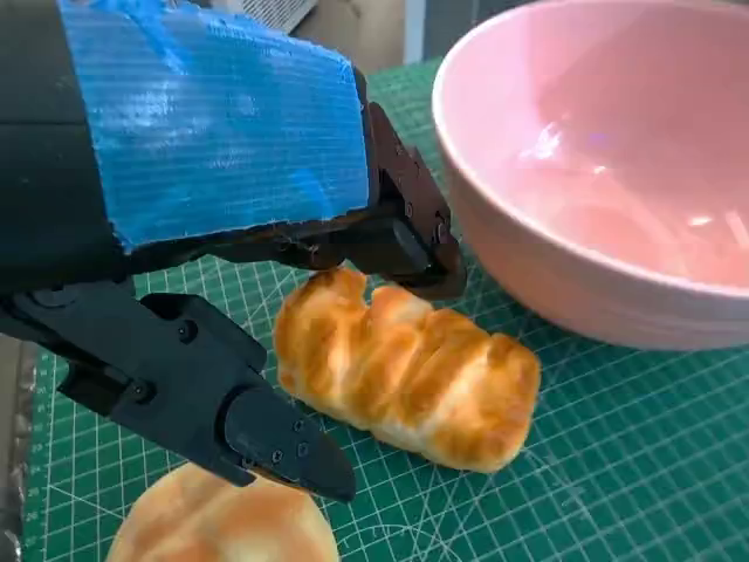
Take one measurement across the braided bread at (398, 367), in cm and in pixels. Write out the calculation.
Actual size ≈ 10.9 cm
Endpoints: (277, 315), (531, 425)
Apparent size = √((531 − 277)² + (425 − 315)²) = 277 px
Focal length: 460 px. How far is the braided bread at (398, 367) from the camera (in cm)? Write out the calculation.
Depth = focal length × actual size / apparent size = 460 × 10.9 / 277 = 18.1 cm
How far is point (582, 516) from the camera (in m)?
0.179
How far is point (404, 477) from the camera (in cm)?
19.1
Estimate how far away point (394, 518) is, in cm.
18.1
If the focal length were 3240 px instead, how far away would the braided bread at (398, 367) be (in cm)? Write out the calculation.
Depth = focal length × actual size / apparent size = 3240 × 10.9 / 277 = 127.5 cm
